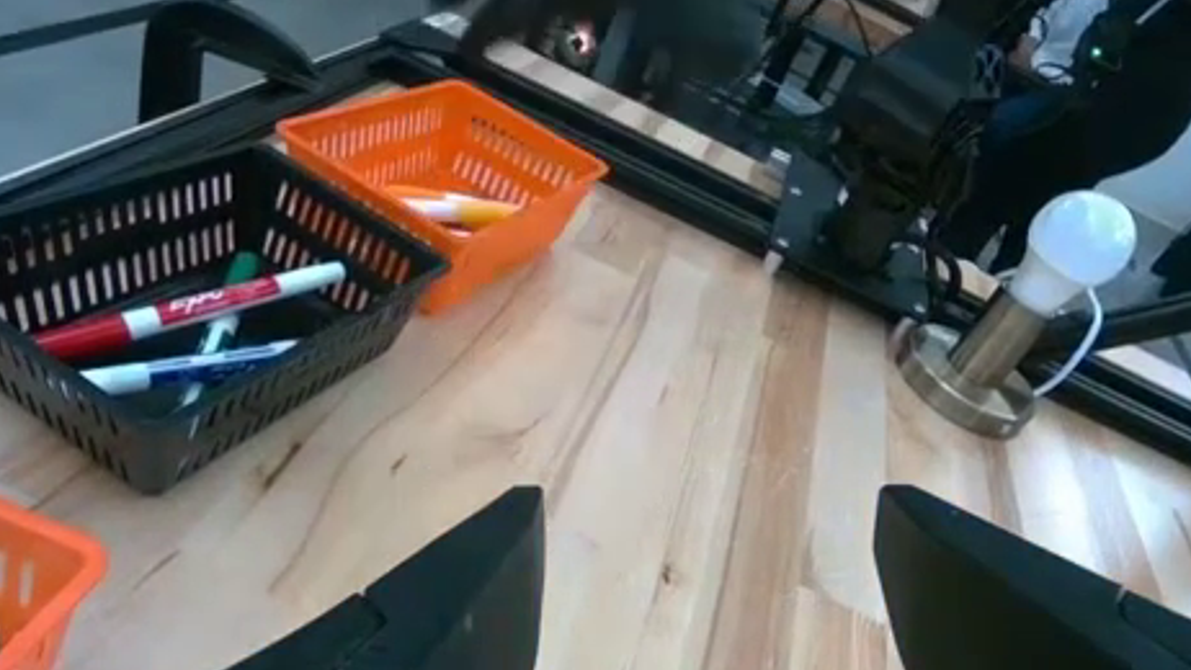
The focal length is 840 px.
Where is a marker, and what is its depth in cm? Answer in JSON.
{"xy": [101, 333], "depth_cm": 31.0}
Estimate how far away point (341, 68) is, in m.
0.560
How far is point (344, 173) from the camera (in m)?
0.381
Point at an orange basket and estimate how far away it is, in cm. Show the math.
Location: (434, 135)
Edges: (391, 93), (531, 258)
Apparent size = √((531 − 391)² + (258 − 93)²) = 216 px
True size ≈ 12.0 cm
Depth = focal length × true size / apparent size = 840 × 12.0 / 216 = 46.7 cm
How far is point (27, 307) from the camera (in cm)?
30.5
